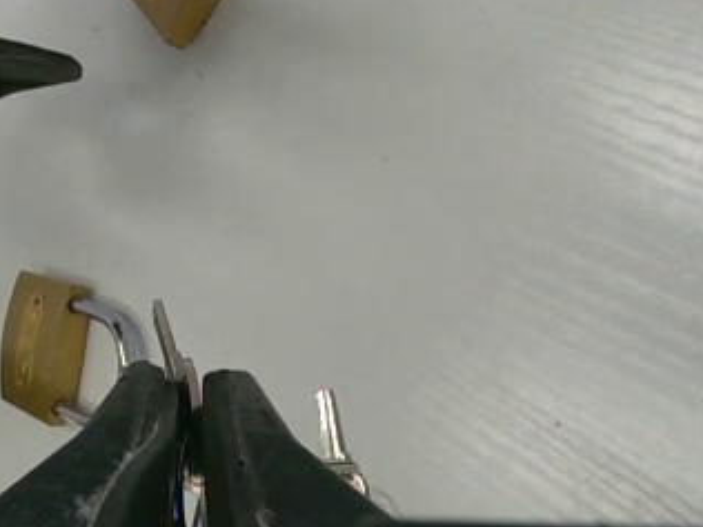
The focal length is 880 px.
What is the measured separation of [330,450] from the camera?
29.2 cm

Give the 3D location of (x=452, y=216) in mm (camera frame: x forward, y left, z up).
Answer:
(274, -30, 14)

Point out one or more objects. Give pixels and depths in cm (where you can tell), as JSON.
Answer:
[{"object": "small silver key", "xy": [172, 343]}, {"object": "padlock", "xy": [41, 347], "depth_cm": 38.8}]

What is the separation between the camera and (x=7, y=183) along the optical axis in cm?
45.5

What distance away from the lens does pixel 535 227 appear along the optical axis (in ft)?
0.841

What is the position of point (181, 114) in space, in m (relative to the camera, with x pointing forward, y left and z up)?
(0.363, 0.072, 0.063)

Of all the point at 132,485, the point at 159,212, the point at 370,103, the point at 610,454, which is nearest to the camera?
the point at 132,485

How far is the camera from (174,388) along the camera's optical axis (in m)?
0.124

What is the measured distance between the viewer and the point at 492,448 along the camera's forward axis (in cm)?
25.7

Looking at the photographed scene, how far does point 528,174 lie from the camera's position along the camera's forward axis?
0.260 m

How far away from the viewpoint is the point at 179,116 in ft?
1.194

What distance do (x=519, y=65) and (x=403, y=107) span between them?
0.134ft

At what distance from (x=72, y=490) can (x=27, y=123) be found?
0.403 metres

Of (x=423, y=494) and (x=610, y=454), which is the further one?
(x=423, y=494)

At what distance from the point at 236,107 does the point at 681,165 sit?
170 millimetres

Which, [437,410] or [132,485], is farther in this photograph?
[437,410]

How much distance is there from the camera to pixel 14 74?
0.979 feet
